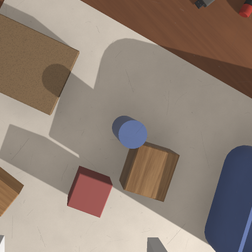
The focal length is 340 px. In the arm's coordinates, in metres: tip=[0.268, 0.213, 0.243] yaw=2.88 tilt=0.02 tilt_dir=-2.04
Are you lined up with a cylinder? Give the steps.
Cylinder: pixel (129, 132)
Going straight down, the gripper lands at: (76, 158)
Offset right in the image: about 0.049 m
Offset up in the image: about 0.038 m
Image right, in the arm's axes = (cos(yaw), sin(yaw)) = (cos(2.88), sin(2.88)) = (-0.966, 0.259)
Image up, in the arm's axes = (-sin(yaw), cos(yaw)) = (-0.259, -0.966)
Move = offset right * image right + offset up * image up = 0.049 * (-0.966, 0.259) + 0.038 * (-0.259, -0.966) = (-0.057, -0.024) m
Goal = tip + move = (0.268, 0.213) + (-0.057, -0.024) = (0.211, 0.189) m
Length of the move = sqrt((-0.057)^2 + (-0.024)^2) = 0.062 m
Lined up (within 0.02 m)? 0.062 >= 0.02, so no
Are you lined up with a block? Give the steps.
Block: pixel (148, 171)
Going straight down, the gripper lands at: (76, 158)
Offset right in the image: about 0.072 m
Offset up in the image: about -0.003 m
Image right, in the arm's axes = (cos(yaw), sin(yaw)) = (cos(2.88), sin(2.88)) = (-0.966, 0.259)
Image up, in the arm's axes = (-sin(yaw), cos(yaw)) = (-0.259, -0.966)
Move = offset right * image right + offset up * image up = 0.072 * (-0.966, 0.259) + (-0.003) * (-0.259, -0.966) = (-0.069, 0.022) m
Goal = tip + move = (0.268, 0.213) + (-0.069, 0.022) = (0.199, 0.235) m
Length of the move = sqrt((-0.069)^2 + 0.022^2) = 0.072 m
Lined up (within 0.02 m)? 0.072 >= 0.02, so no
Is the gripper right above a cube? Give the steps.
Cube: pixel (89, 191)
Going straight down, the gripper lands at: (76, 158)
Offset right in the image: about 0.013 m
Offset up in the image: about -0.026 m
Image right, in the arm's axes = (cos(yaw), sin(yaw)) = (cos(2.88), sin(2.88)) = (-0.966, 0.259)
Image up, in the arm's axes = (-sin(yaw), cos(yaw)) = (-0.259, -0.966)
Move = offset right * image right + offset up * image up = 0.013 * (-0.966, 0.259) + (-0.026) * (-0.259, -0.966) = (-0.006, 0.028) m
Goal = tip + move = (0.268, 0.213) + (-0.006, 0.028) = (0.262, 0.241) m
Length of the move = sqrt((-0.006)^2 + 0.028^2) = 0.029 m
Lined up (within 0.02 m)? 0.029 >= 0.02, so no
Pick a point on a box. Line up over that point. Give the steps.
Box: pixel (7, 56)
Going straight down, the gripper lands at: (76, 158)
Offset right in the image: about -0.073 m
Offset up in the image: about 0.109 m
Image right, in the arm's axes = (cos(yaw), sin(yaw)) = (cos(2.88), sin(2.88)) = (-0.966, 0.259)
Image up, in the arm's axes = (-sin(yaw), cos(yaw)) = (-0.259, -0.966)
Move = offset right * image right + offset up * image up = -0.073 * (-0.966, 0.259) + 0.109 * (-0.259, -0.966) = (0.042, -0.124) m
Goal = tip + move = (0.268, 0.213) + (0.042, -0.124) = (0.310, 0.089) m
Length of the move = sqrt(0.042^2 + (-0.124)^2) = 0.131 m
Lined up to begin with (within 0.02 m)? 0.131 >= 0.02, so no
